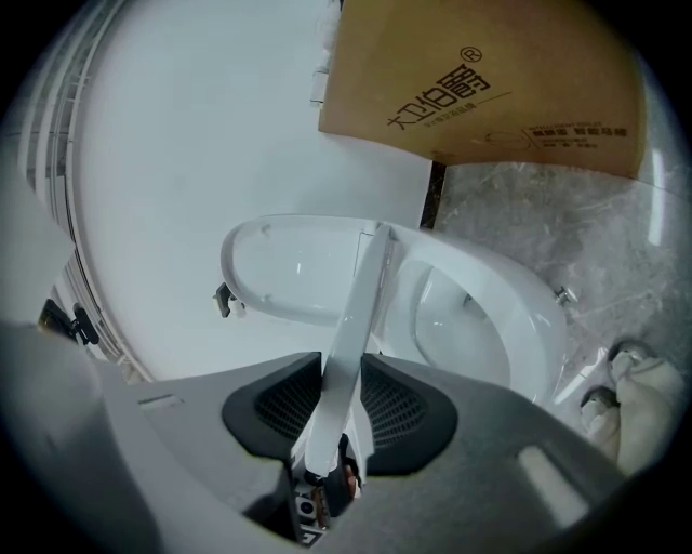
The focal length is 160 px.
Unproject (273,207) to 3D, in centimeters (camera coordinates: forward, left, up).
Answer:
(64.4, 30.4, 29.3)

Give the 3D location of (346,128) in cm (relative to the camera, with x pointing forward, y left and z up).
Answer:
(48.2, -1.0, 54.0)

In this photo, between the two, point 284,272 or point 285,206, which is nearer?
point 284,272

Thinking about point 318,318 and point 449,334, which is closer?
point 449,334

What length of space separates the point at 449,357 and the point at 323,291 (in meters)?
0.438

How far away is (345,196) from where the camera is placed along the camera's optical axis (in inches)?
26.65

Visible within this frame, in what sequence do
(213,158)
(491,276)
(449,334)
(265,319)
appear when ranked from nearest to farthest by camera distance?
(491,276) < (449,334) < (213,158) < (265,319)

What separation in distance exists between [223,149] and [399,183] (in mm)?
798

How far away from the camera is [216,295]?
2.238ft

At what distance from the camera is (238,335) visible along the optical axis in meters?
0.885

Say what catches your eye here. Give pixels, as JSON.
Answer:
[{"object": "seat", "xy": [351, 337]}, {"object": "bowl", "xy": [483, 317]}]

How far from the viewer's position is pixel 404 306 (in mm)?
465

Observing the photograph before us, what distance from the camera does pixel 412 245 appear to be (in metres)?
0.369

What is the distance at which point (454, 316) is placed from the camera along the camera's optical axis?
45.0cm

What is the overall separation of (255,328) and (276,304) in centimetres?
44.3

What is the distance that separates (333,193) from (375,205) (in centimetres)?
20.0

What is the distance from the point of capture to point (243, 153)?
0.524m

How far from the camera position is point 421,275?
422 mm
